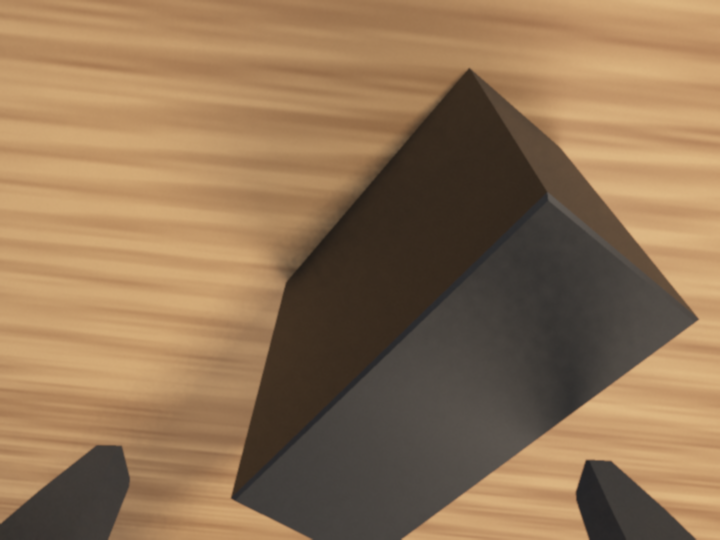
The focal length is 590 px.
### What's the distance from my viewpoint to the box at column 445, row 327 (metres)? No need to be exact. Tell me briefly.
0.11 m from the camera.

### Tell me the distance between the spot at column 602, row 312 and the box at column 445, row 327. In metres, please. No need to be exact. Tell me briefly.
approx 0.03 m

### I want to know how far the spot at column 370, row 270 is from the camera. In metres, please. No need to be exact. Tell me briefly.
0.14 m, roughly.

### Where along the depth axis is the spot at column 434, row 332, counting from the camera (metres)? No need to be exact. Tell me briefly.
Somewhere near 0.11 m.

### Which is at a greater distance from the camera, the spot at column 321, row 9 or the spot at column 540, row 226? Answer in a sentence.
The spot at column 321, row 9 is further.

